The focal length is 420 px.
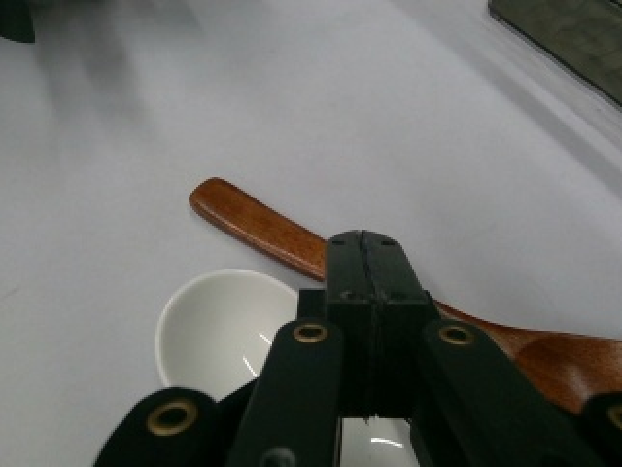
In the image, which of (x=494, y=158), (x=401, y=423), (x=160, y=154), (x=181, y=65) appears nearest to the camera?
(x=401, y=423)

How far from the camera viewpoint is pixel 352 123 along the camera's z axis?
0.175 meters

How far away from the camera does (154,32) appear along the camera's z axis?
0.231m

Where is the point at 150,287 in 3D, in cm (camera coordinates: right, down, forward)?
(-5.5, 1.9, 14.7)

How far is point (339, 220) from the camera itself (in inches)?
5.93

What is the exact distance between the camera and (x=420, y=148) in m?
0.163

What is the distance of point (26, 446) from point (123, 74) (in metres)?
0.169

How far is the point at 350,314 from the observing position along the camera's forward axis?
7.3cm

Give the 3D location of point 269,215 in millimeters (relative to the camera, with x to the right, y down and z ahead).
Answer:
(-14, -6, 147)

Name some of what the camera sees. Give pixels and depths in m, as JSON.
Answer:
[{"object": "white ceramic spoon", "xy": [210, 329], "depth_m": 0.116}, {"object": "wooden spoon", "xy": [255, 222], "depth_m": 0.146}]

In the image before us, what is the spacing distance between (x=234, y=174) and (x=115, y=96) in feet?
0.282

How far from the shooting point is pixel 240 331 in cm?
11.7

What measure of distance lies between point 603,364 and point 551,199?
0.065 metres

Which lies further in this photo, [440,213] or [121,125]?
[121,125]

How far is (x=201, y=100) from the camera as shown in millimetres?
196

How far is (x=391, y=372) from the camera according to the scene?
7.3cm

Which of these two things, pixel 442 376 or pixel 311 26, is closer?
pixel 442 376
